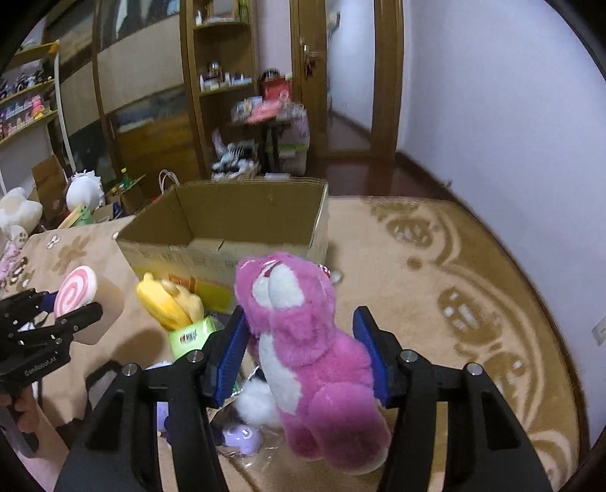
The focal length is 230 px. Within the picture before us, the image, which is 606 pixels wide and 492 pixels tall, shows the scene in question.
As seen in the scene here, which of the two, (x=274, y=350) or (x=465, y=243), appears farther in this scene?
(x=465, y=243)

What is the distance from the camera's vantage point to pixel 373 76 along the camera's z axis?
148.0 cm

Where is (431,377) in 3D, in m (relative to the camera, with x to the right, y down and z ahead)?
(0.043, 0.042, 0.060)

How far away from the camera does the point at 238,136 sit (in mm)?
1398

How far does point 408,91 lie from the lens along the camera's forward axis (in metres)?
1.519

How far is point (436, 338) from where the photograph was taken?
0.738ft

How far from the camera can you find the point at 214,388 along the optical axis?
0.062 m

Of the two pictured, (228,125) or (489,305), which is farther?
(228,125)

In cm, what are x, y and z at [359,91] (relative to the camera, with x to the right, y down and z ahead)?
(47.6, -132.9, 157.6)

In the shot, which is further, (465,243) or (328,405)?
(465,243)

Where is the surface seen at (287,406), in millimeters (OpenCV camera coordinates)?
(-6, 68, 86)

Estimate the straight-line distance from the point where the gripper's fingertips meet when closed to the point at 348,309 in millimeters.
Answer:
152

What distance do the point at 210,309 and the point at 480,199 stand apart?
1419mm

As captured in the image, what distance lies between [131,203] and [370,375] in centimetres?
139.7

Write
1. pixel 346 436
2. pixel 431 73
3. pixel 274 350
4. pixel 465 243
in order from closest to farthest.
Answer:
pixel 346 436, pixel 274 350, pixel 465 243, pixel 431 73

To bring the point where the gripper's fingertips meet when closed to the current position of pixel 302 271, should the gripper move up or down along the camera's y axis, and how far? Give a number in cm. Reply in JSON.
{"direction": "up", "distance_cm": 2.9}

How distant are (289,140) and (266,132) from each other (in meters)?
0.184

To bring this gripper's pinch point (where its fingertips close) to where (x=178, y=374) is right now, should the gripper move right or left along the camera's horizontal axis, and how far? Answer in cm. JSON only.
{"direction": "left", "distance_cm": 4.2}

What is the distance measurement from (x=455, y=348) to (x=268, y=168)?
5.042 ft

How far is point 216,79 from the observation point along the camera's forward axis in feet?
3.470

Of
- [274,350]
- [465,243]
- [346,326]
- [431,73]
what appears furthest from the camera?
[431,73]

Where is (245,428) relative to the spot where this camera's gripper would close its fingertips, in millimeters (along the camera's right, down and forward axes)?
(-52, 124, 32)

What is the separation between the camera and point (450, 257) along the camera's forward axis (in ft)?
1.075

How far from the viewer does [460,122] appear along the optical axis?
3.398 ft

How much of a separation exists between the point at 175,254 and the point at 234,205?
5.70 inches

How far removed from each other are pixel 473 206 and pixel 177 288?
1487 mm

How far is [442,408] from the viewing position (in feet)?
0.542
